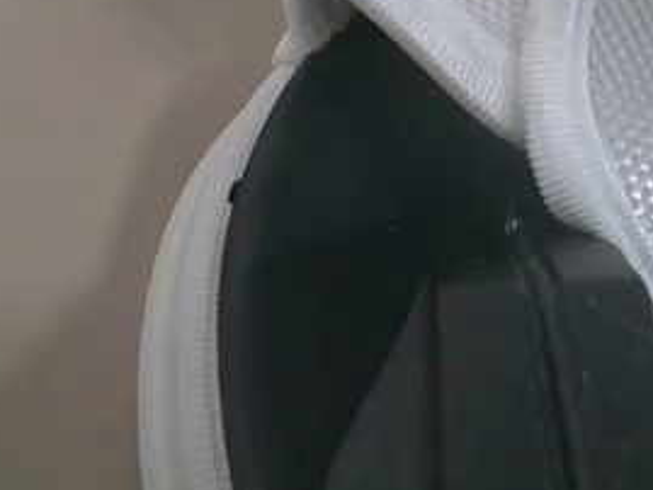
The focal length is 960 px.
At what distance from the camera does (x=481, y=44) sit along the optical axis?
0.097 metres

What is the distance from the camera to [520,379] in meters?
0.061

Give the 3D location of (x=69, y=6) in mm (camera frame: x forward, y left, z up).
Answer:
(122, 31, 30)

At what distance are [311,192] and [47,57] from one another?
1.53 inches

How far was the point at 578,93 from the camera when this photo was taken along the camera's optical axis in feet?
0.306

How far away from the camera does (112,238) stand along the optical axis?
0.105 m

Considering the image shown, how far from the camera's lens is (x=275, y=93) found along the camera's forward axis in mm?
113

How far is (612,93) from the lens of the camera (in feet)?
0.309

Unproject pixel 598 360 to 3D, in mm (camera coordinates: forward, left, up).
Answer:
(63, -18, -8)

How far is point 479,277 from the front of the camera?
0.072m

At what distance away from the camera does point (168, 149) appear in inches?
4.51

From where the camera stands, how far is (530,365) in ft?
0.203

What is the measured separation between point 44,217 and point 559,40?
5.7 cm

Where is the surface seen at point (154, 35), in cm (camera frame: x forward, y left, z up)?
(12.5, 2.2, 2.7)
